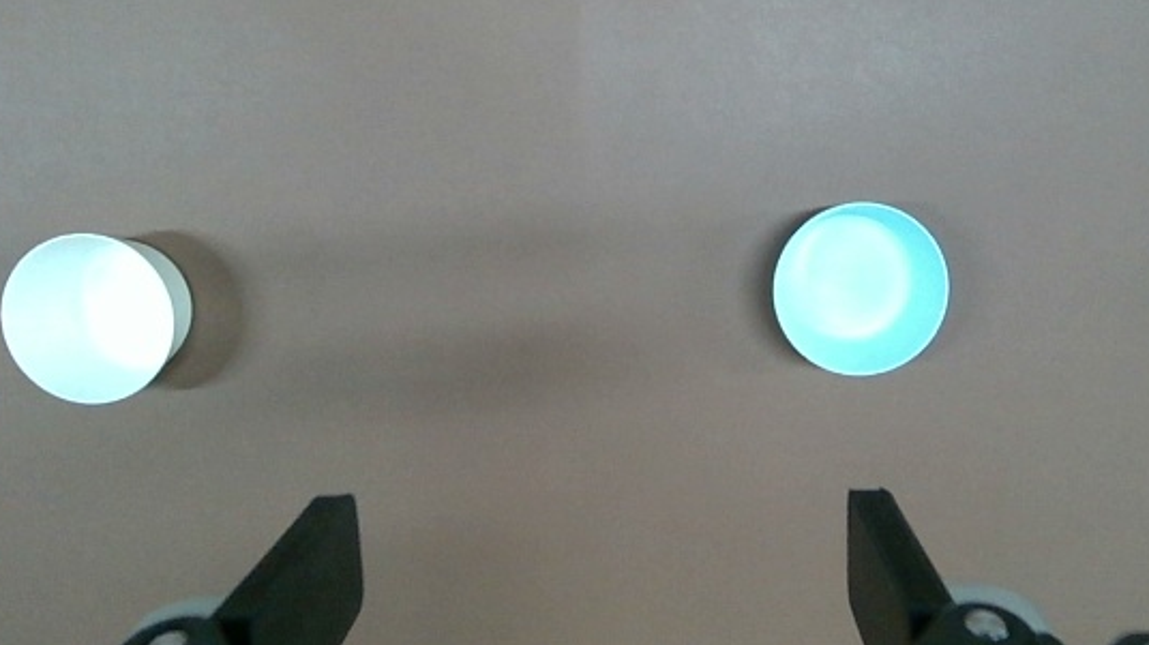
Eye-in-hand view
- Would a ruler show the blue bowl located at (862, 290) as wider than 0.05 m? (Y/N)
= Y
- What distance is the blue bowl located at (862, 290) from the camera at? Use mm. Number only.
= 598
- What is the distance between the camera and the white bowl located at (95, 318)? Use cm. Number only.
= 58.0
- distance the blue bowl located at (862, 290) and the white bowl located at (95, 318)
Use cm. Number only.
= 54.5
